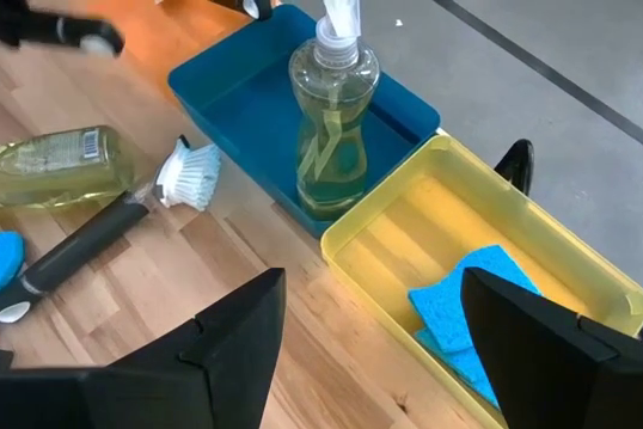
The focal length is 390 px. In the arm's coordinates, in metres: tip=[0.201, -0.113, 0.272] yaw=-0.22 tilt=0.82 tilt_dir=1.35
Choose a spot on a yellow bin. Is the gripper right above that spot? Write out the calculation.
Yellow bin: pixel (515, 239)
Spot straight below the gripper: (354, 368)
Offset right in the picture ≈ 0.175 m
Offset up in the picture ≈ 0.132 m
Picture right, in the arm's axes = (cos(yaw), sin(yaw)) = (cos(-0.22), sin(-0.22)) = (0.976, -0.218)
Picture up, in the arm's axes = (-sin(yaw), cos(yaw)) = (0.218, 0.976)
Move = offset right × picture right + offset up × picture up = 0.175 × (0.976, -0.218) + 0.132 × (0.218, 0.976) = (0.200, 0.091) m
Target = tip + move = (0.201, -0.113) + (0.200, 0.091) = (0.401, -0.022) m
Length of the move = √(0.200² + 0.091²) = 0.220 m
Lined up (within 0.02 m)? 0.220 ≥ 0.02, so no
